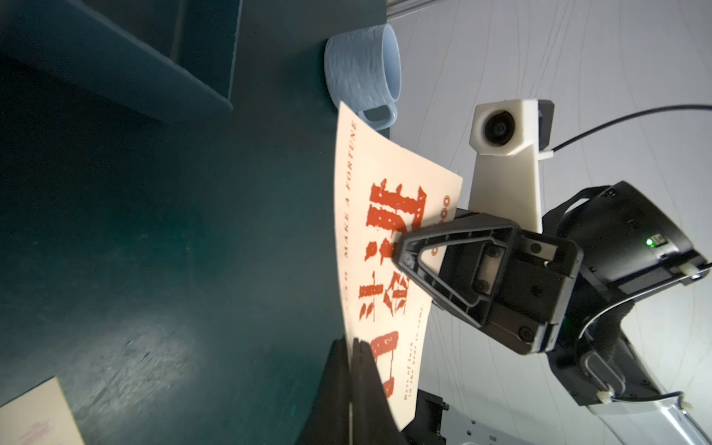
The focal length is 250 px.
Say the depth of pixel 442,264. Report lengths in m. 0.171 m
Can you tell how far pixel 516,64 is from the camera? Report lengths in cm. 52.8 cm
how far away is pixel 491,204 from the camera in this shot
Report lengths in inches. 7.1 in
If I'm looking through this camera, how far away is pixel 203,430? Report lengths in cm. 19.5 cm
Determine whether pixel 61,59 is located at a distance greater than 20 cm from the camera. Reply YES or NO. NO
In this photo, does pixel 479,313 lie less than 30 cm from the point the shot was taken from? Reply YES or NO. YES
